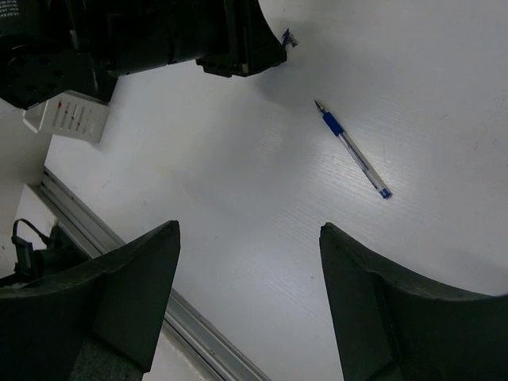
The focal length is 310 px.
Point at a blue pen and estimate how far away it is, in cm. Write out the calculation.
Location: (336, 127)
Endpoints: (314, 100), (389, 198)
Size in the image = √((389 − 314)² + (198 − 100)²) = 123 px
Real size ≈ 13.8 cm
Distance from the camera = focal length × real size ÷ size in the image = 310 × 13.8 ÷ 123 = 34.8 cm
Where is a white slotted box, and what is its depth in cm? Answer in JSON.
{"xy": [71, 115], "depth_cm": 55.0}
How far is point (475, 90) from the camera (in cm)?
27.7
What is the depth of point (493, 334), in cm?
4.2
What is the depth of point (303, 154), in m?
0.365
